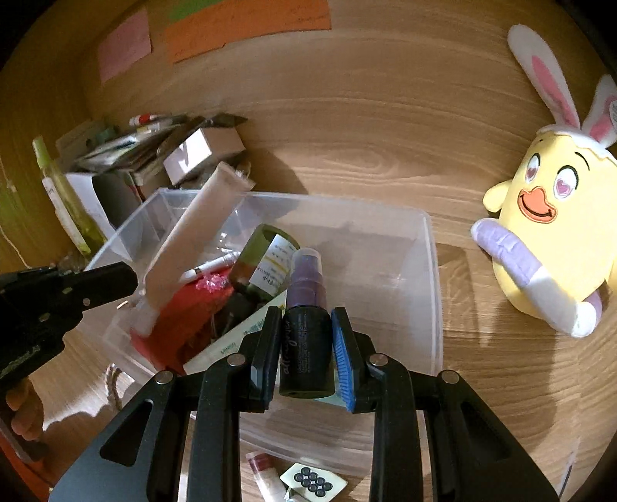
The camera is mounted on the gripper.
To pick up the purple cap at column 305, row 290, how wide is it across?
About 1.9 centimeters
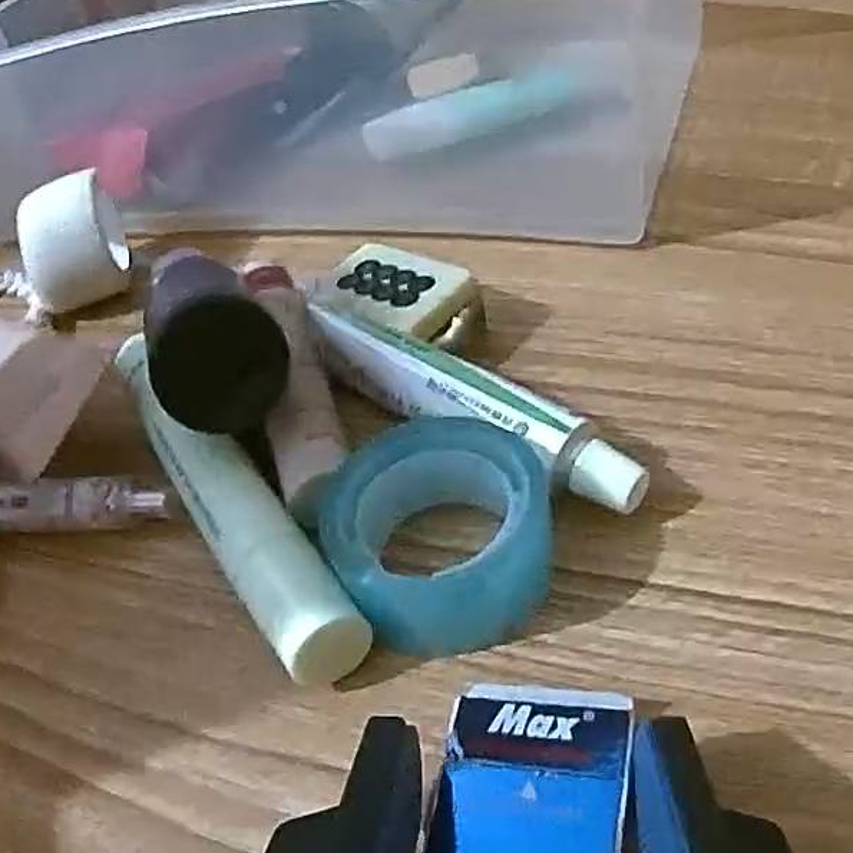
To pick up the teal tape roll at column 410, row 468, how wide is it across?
About 3.9 centimeters
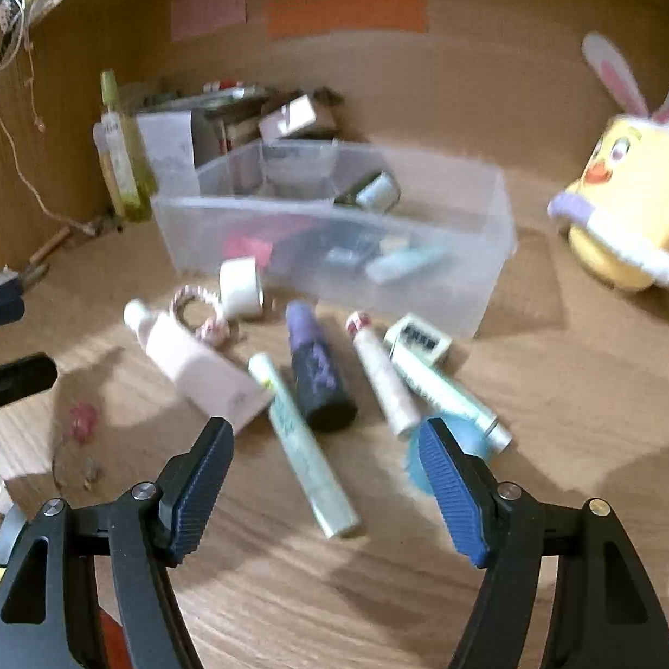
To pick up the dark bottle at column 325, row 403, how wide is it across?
About 2.2 centimeters
